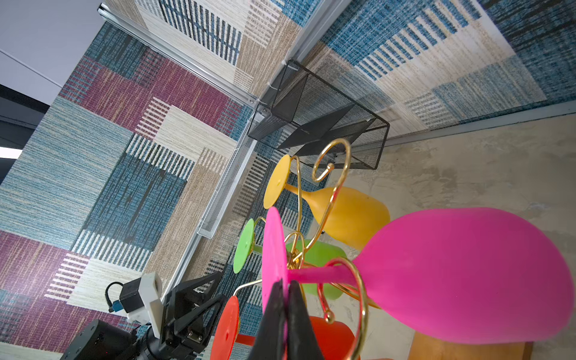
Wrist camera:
**How far off is point (433,45) from whoever took this picture?**
~350 millimetres

**Please estimate how far point (433,45) lies from point (213,62).**
~624 millimetres

**which of point (399,47) and point (333,74) does the camera see from farther away**
Point (333,74)

